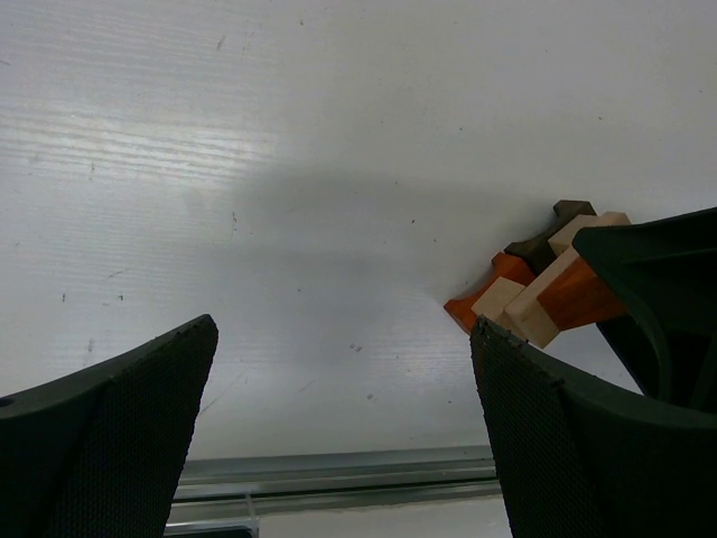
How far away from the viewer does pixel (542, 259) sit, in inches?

around 11.8 in

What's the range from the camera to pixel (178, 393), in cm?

around 12.2 cm

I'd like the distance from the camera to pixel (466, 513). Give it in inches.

around 14.1 in

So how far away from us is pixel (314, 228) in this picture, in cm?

around 28.9 cm

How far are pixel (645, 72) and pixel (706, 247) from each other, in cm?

around 20.7 cm

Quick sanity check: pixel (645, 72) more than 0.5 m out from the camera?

no

